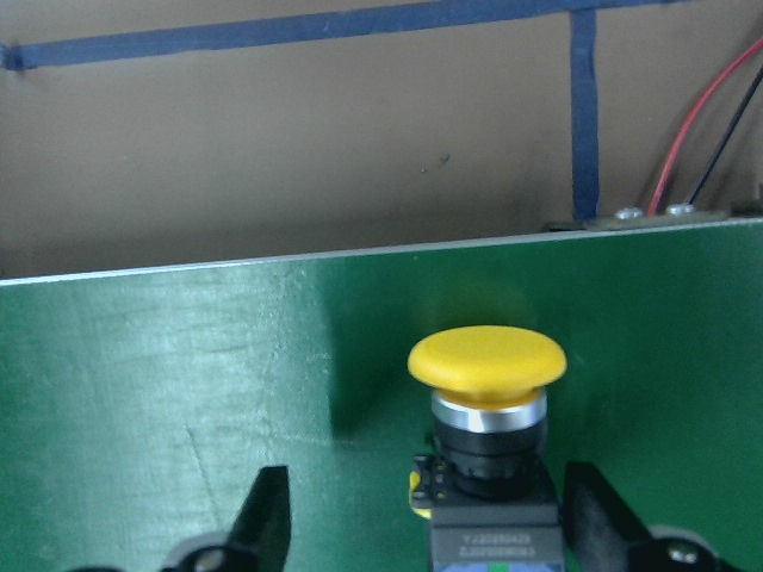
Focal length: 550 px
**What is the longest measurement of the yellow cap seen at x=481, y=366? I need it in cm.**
~4.2 centimetres

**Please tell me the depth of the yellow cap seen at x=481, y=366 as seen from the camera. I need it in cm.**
~14.2 centimetres

